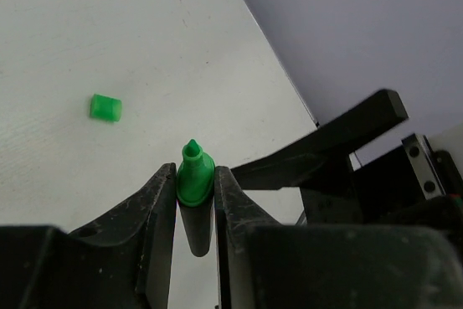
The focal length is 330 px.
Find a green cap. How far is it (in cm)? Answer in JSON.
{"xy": [196, 170], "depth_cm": 13.1}
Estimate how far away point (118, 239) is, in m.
0.07
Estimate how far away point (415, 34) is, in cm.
56.4
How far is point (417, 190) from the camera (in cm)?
18.5
